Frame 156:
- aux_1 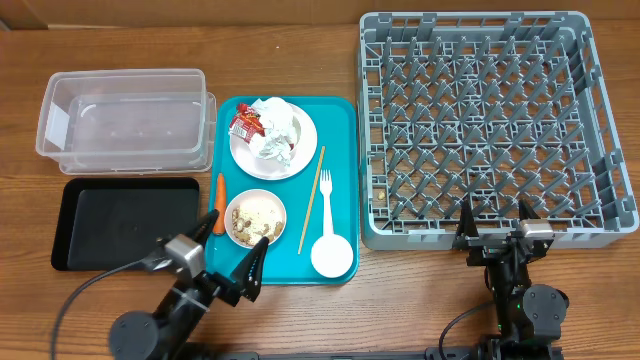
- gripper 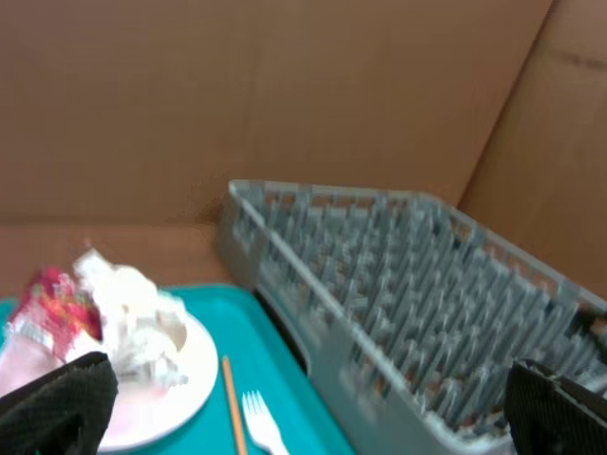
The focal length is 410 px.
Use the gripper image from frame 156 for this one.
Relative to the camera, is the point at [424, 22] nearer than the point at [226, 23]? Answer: no
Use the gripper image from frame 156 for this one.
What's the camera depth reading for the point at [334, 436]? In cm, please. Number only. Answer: 38.5
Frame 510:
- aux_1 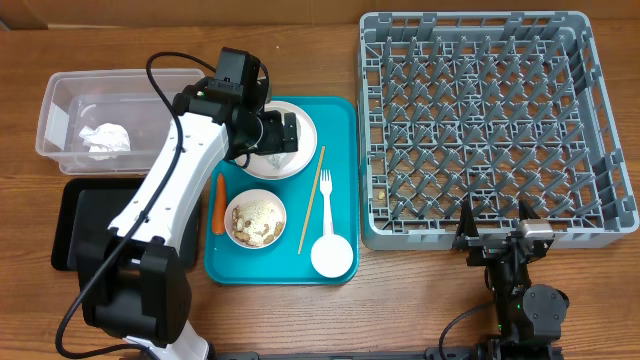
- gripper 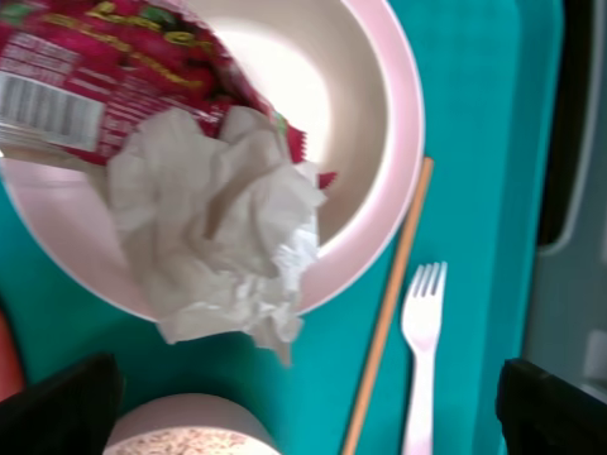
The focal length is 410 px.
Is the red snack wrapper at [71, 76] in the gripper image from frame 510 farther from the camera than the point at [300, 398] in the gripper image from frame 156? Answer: no
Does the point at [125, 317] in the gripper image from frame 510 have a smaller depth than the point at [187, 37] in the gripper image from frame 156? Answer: yes
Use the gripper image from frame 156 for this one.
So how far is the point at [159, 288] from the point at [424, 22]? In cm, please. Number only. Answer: 64.5
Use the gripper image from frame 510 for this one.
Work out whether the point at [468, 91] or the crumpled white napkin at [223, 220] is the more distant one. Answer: point at [468, 91]
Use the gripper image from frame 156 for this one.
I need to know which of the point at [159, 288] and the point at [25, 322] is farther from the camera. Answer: point at [159, 288]
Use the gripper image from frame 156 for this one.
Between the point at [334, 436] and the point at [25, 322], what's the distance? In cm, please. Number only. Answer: 28.3
